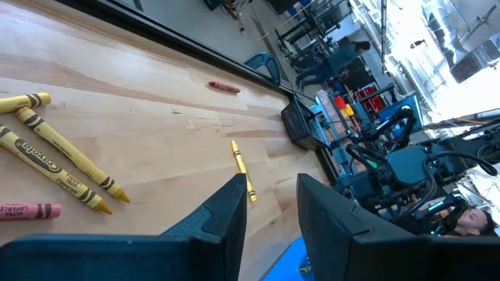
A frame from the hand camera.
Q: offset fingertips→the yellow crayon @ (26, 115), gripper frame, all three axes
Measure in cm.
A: 15.8 centimeters left, 1.6 centimeters up, 6.3 centimeters forward
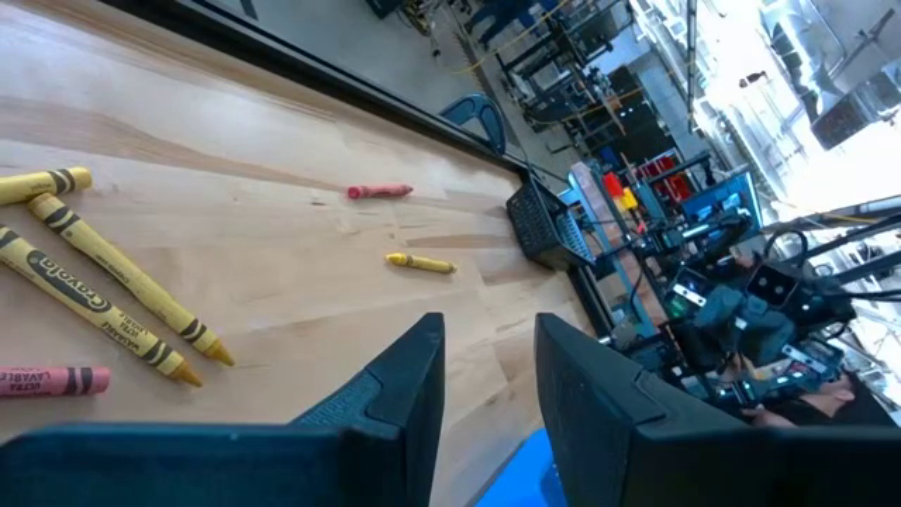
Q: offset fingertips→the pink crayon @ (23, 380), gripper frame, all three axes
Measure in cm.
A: 14.0 centimeters left, 2.6 centimeters down, 1.8 centimeters forward
